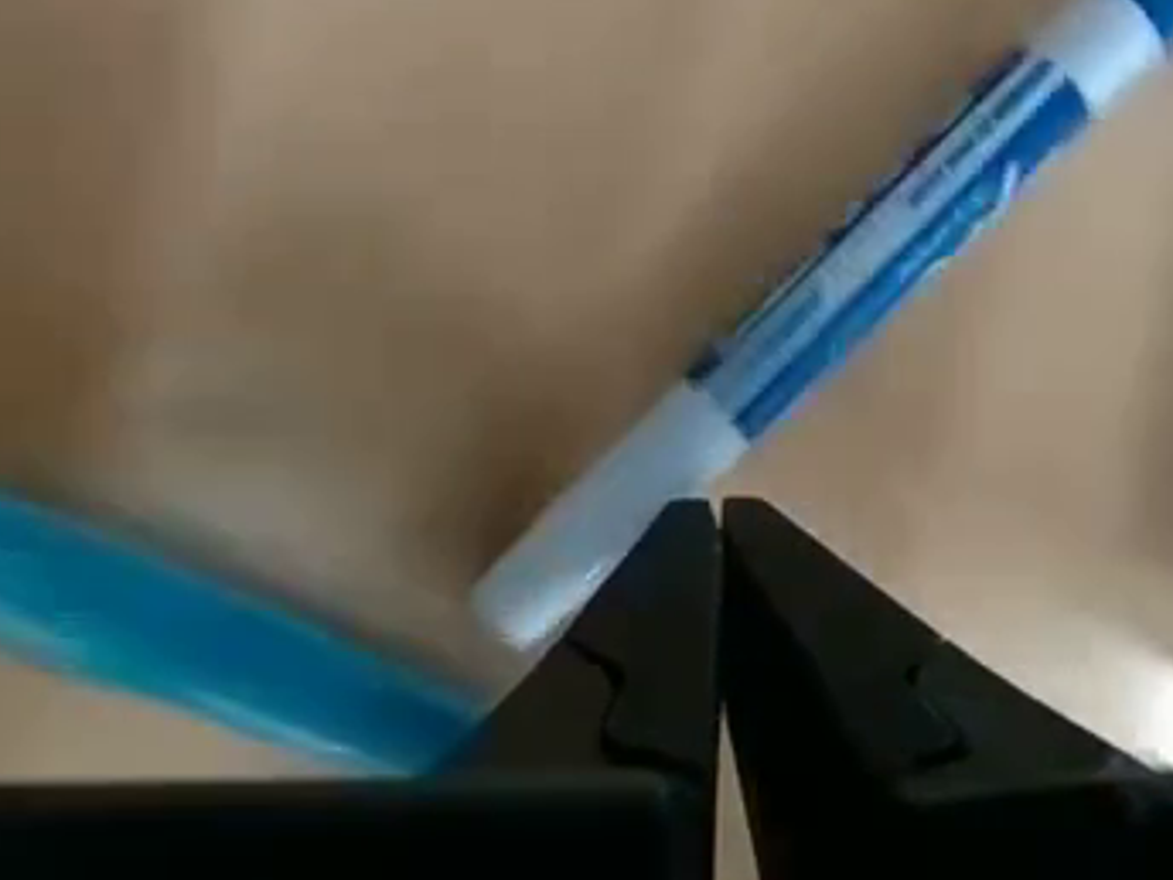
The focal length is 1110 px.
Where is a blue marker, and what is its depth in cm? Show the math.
Pixel: (1140, 5)
Edges: (932, 136), (1003, 209)
Size in pixels = √((1003 − 932)² + (209 − 136)²) = 102 px
True size ≈ 1.1 cm
Depth = focal length × true size / size in pixels = 1110 × 1.1 / 102 = 12.0 cm
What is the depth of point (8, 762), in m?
0.10
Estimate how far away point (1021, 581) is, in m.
0.13
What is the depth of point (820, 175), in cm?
11.3
